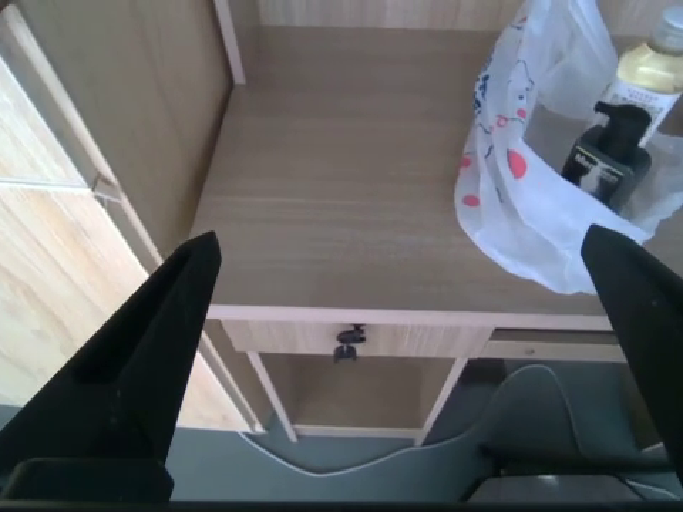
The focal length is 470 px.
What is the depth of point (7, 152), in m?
0.339
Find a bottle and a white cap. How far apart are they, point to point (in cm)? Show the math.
Bottle: at (606, 165), depth: about 41.2 cm
White cap: at (679, 30), depth: about 39.0 cm
Offset across the image: about 12.0 cm
Depth offset = 41.2 - 39.0 = 2.2 cm
Straight-line distance = sqrt(offset across the image^2 + depth offset^2) = sqrt(12.0^2 + 2.2^2) = 12.2 cm
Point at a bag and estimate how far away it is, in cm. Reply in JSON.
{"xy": [528, 214], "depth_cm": 42.6}
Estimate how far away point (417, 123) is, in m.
0.577
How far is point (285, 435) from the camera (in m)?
1.064
